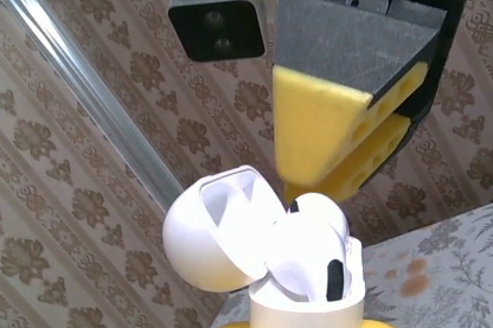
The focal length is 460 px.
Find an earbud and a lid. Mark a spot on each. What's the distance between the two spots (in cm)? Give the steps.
Earbud: at (306, 252), depth ~ 8.2 cm
Lid: at (216, 224), depth ~ 8.3 cm
Difference in the image plane ~ 1.7 cm
Depth difference = 8.3 - 8.2 = 0.1 cm
Straight-line distance = sqrt(difference in the image plane**2 + depth difference**2) = sqrt(1.7**2 + 0.1**2) = 1.7 cm
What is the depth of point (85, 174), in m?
0.777
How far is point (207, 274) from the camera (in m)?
0.080
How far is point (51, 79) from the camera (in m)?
0.790
